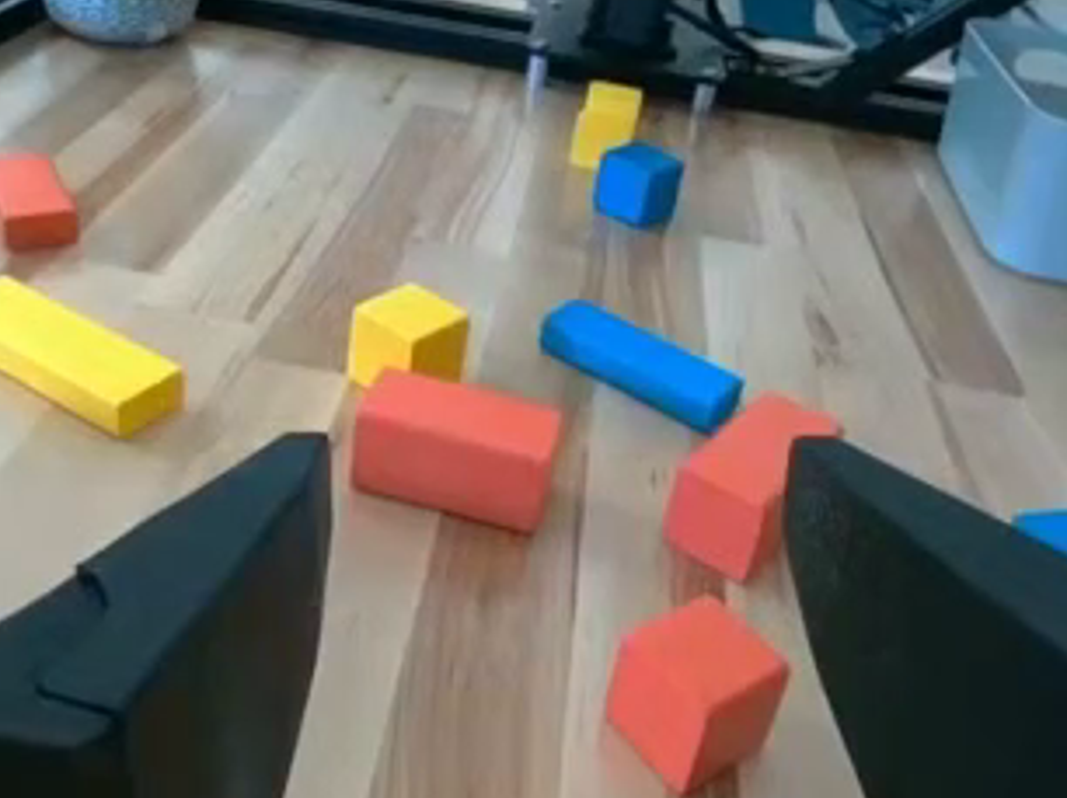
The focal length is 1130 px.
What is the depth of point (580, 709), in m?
0.294
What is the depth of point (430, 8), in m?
0.788
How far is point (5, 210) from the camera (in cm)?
45.8
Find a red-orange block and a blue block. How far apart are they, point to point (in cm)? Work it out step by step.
Red-orange block: pixel (695, 688), depth ≈ 26.7 cm
Blue block: pixel (587, 339), depth ≈ 43.3 cm
Gap across the image ≈ 7.7 cm
Depth gap = 43.3 - 26.7 = 16.6 cm
Total distance = √(gap across the image² + depth gap²) = √(7.7² + 16.6²) = 18.3 cm
